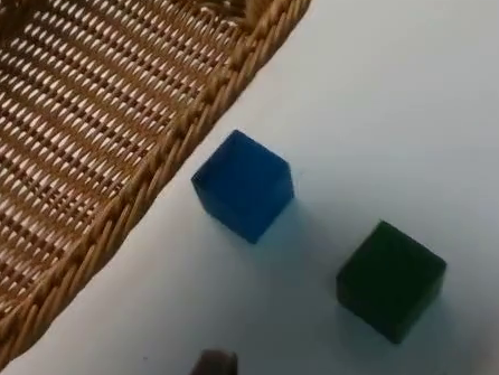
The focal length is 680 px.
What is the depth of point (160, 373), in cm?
46.0
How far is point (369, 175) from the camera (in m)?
0.511
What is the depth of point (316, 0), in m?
0.596
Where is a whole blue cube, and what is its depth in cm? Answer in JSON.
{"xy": [244, 185], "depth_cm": 45.7}
